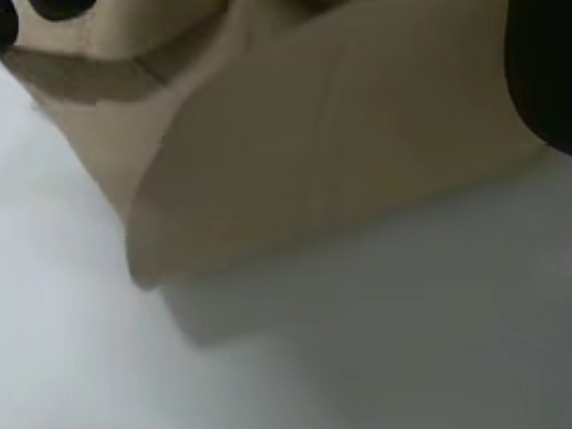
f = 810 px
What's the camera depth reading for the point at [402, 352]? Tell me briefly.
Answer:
Its depth is about 14.4 cm.
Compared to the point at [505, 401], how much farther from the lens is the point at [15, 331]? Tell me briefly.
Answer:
9.6 cm behind.
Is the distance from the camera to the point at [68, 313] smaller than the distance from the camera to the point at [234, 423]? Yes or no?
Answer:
No.
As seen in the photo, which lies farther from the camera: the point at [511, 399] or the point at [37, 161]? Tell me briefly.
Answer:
The point at [37, 161] is farther.
